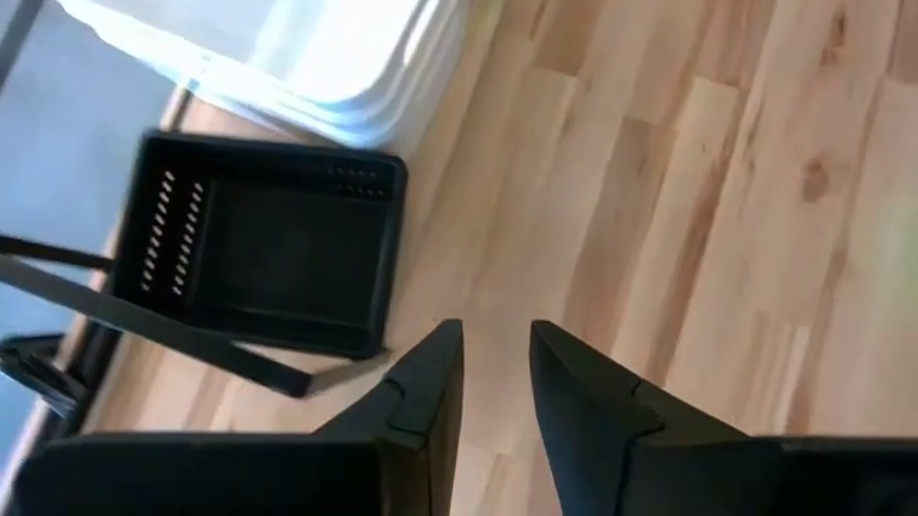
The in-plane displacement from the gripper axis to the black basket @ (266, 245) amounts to 6 in to the left and 2 in down.
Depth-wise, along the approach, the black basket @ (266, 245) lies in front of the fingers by 9 in.
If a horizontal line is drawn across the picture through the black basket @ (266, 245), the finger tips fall below it.
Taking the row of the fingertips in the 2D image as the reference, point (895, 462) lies below it.
